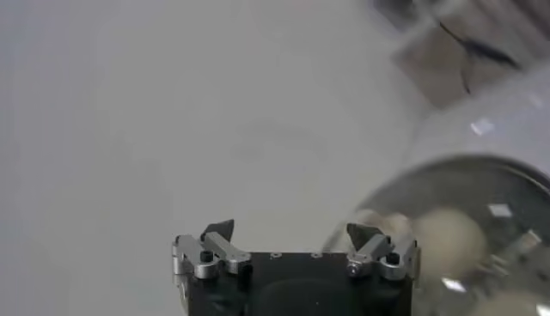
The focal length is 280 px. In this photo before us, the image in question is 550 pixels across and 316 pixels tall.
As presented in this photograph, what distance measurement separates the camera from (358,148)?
2.359 feet

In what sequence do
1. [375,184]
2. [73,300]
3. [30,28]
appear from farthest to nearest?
1. [375,184]
2. [30,28]
3. [73,300]

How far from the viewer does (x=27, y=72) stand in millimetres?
506

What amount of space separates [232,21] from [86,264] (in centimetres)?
57.4

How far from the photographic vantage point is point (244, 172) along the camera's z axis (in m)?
0.592

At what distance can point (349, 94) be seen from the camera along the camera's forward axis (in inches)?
28.95

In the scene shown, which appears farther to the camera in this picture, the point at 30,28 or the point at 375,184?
the point at 375,184

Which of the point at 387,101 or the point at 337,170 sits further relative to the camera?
the point at 387,101

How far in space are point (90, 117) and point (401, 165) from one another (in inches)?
28.94

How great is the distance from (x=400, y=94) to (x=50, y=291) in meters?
0.894

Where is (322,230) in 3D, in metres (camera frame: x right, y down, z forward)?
(0.105, 0.161, 0.640)

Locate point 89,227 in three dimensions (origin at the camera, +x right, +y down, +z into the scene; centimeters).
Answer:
(-32.5, 12.0, 48.8)

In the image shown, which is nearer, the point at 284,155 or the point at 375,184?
the point at 284,155

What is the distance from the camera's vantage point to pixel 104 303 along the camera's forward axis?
470mm

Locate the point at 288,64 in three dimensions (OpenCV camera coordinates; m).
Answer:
(0.029, -0.228, 0.682)

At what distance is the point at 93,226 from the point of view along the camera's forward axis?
1.610 ft

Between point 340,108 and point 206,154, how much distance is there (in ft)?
1.171

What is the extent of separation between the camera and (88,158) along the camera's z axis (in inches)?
20.07

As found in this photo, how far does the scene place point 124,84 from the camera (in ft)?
1.814

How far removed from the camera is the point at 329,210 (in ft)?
2.152

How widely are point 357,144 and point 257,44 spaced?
1.144 ft

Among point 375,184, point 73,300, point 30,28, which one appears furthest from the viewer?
point 375,184

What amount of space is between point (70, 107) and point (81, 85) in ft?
0.157
